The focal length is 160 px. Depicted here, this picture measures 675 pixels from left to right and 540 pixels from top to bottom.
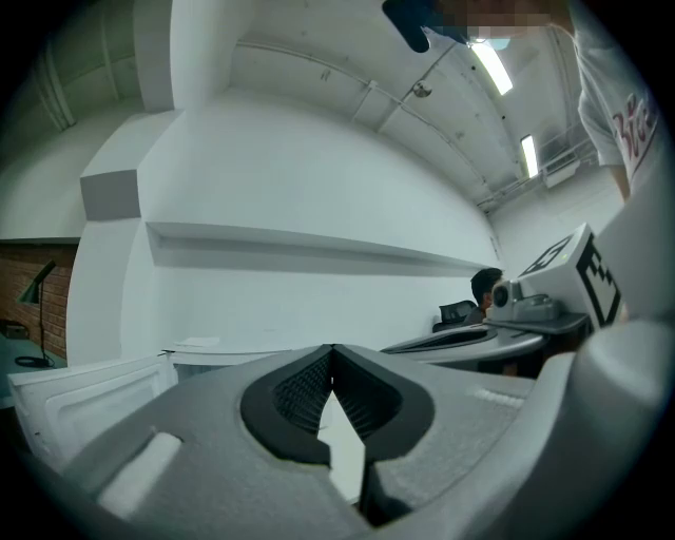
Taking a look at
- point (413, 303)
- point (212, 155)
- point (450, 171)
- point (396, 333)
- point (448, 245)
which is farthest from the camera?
point (450, 171)

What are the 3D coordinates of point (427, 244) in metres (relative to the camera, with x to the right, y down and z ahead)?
(0.766, -0.192, 1.205)

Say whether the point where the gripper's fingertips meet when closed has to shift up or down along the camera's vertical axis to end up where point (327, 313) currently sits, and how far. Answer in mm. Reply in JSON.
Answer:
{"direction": "down", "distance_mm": 199}

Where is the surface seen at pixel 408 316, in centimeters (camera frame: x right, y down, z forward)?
(54.2, 36.8, 108.6)

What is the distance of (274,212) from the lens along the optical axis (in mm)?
703

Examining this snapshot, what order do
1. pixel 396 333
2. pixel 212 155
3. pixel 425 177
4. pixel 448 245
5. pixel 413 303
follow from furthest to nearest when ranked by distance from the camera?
pixel 425 177 → pixel 448 245 → pixel 413 303 → pixel 396 333 → pixel 212 155

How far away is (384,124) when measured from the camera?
147.7cm

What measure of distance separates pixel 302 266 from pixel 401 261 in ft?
2.613

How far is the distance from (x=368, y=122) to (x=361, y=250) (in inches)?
67.93

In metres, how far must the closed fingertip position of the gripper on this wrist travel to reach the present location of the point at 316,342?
0.742

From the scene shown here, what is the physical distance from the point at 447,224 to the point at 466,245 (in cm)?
47.0

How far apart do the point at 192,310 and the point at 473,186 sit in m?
4.402

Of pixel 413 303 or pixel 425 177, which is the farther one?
pixel 425 177

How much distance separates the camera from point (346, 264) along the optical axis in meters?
0.982

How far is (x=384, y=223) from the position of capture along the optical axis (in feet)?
3.358

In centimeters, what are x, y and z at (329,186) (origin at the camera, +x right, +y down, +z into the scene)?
(-3.5, -49.7, 91.0)

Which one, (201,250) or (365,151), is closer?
(201,250)

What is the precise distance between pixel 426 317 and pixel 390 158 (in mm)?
1604

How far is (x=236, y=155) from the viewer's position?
2.287 ft

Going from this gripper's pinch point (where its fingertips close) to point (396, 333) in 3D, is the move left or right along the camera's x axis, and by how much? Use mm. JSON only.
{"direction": "right", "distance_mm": 403}

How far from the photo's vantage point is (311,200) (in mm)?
817

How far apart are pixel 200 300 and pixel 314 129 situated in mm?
1447

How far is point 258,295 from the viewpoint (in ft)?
2.345

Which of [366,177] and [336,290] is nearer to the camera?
[336,290]

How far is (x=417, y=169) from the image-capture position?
1.700 m

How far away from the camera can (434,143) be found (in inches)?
68.60

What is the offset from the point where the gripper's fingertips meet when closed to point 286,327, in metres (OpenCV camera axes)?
(-0.246, 0.240, 0.617)
